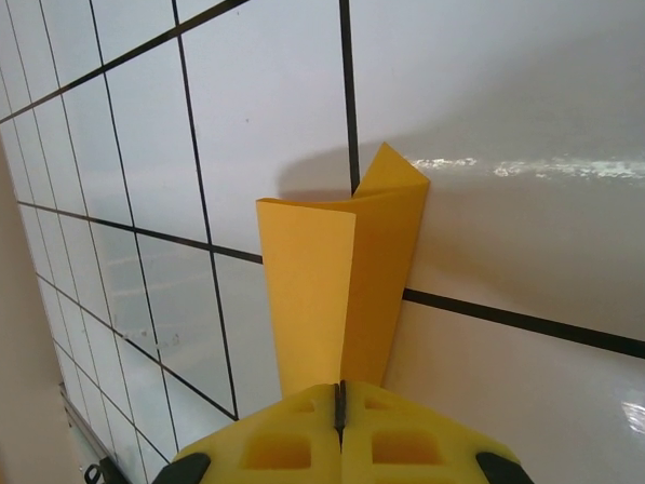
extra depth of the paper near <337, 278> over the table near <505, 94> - 2.3 cm
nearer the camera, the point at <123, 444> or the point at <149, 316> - The point at <149, 316>
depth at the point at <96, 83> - 27.5 cm
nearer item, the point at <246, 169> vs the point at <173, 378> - The point at <246, 169>
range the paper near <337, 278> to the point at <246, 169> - 7.8 cm
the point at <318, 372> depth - 13.8 cm
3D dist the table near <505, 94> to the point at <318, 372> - 9.7 cm
